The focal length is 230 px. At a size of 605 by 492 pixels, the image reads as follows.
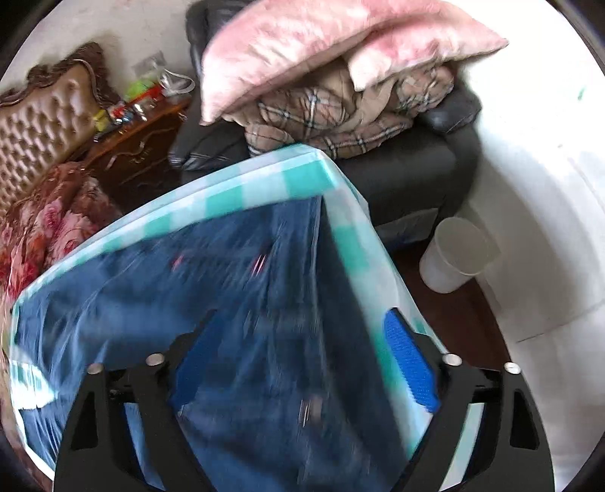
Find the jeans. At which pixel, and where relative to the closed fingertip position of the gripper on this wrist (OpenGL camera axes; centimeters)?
[246, 303], offset (-5.2, -0.9, -6.7)

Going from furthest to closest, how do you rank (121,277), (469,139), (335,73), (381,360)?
(469,139) → (335,73) → (121,277) → (381,360)

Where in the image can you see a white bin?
(454, 261)

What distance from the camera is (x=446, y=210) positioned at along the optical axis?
2.294 ft

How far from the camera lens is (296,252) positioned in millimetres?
214

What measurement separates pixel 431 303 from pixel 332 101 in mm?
752

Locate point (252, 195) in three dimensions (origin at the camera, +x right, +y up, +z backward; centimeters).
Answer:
(-6.5, 7.0, -28.4)

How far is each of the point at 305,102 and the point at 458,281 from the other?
716 millimetres

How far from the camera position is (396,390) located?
0.15 meters

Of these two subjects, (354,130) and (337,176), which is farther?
(354,130)

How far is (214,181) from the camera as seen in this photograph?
31.0 cm

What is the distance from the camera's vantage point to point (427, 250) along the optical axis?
0.76m

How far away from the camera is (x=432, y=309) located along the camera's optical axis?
30.14 inches

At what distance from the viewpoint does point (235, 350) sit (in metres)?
0.17

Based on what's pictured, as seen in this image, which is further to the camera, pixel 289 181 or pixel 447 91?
pixel 447 91

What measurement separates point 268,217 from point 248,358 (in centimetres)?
14.3

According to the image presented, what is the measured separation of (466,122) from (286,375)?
29.99 inches

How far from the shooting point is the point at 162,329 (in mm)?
194

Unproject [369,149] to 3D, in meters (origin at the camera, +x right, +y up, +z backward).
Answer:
(0.157, 0.244, -0.510)
